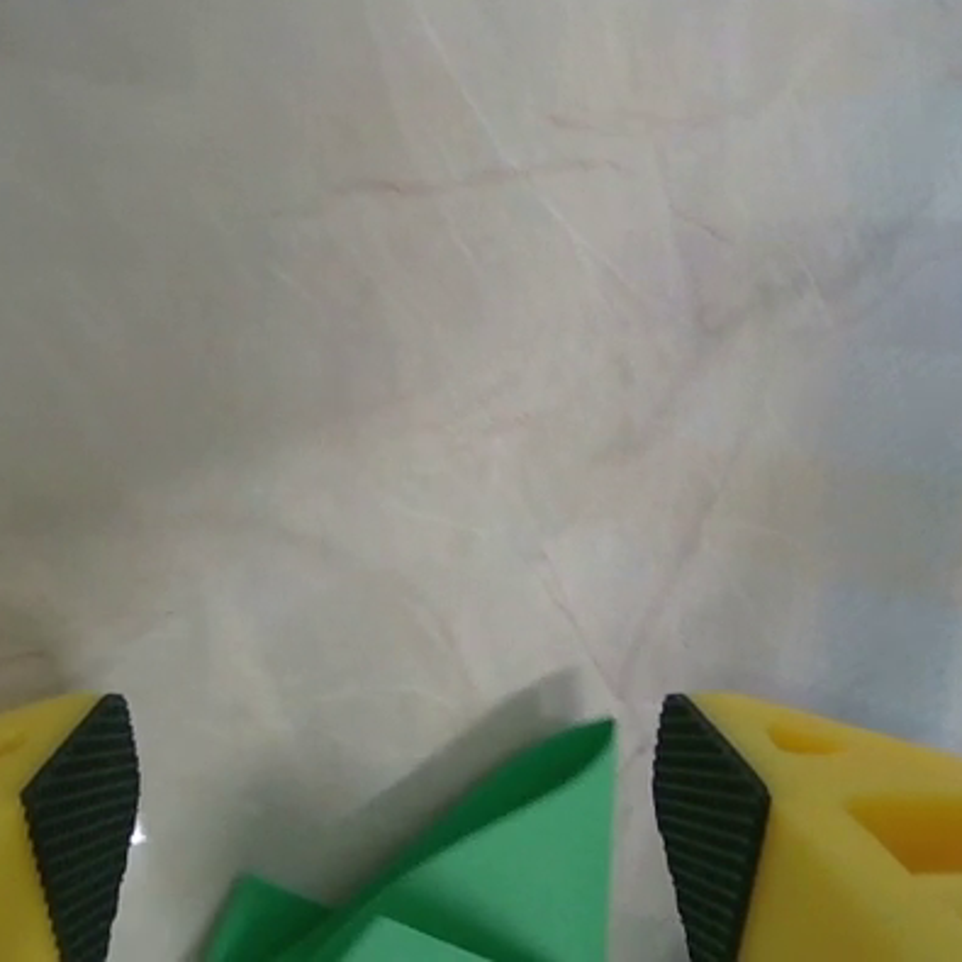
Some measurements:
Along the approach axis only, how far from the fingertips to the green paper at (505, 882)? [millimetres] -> Estimated 27 millimetres.
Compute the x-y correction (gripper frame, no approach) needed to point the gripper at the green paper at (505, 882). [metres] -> You'd move 0.017 metres right and 0.058 metres down.
